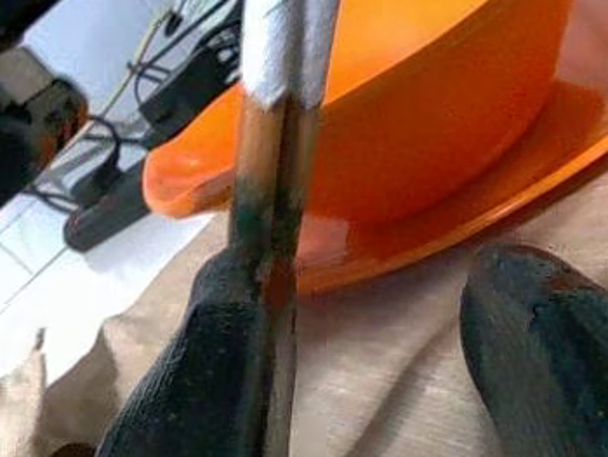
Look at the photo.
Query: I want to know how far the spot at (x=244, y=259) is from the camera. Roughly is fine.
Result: 10 centimetres
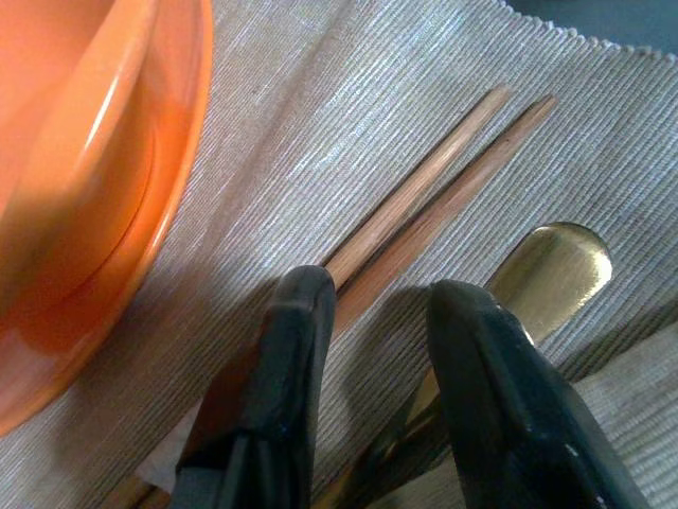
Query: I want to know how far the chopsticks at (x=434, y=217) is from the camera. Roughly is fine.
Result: 11 centimetres
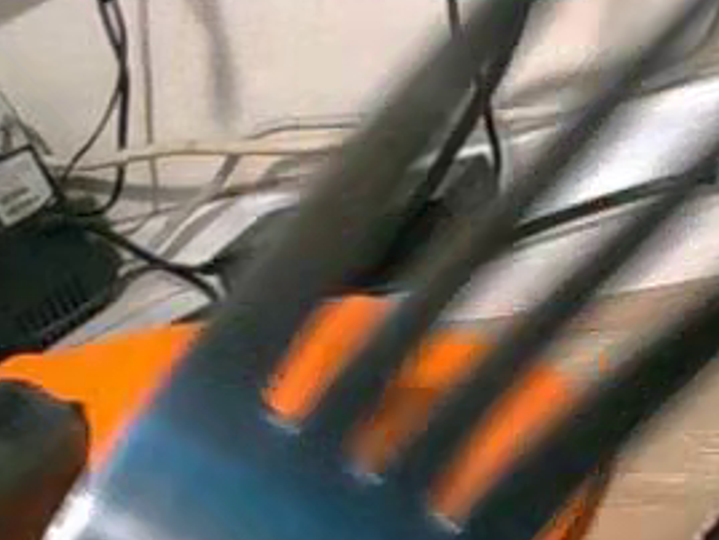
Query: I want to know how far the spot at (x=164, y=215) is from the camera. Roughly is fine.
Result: 62 centimetres
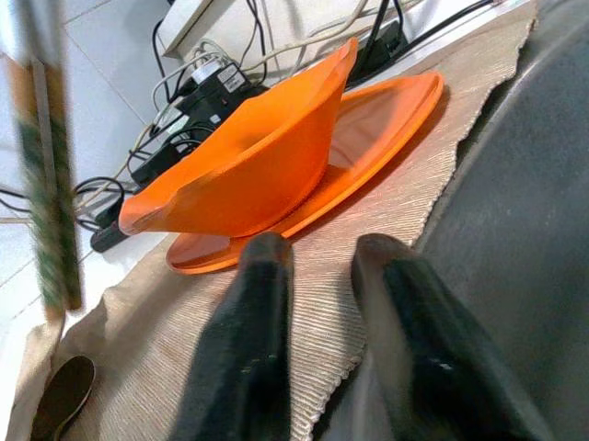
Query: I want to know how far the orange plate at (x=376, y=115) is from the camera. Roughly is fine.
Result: 24 centimetres
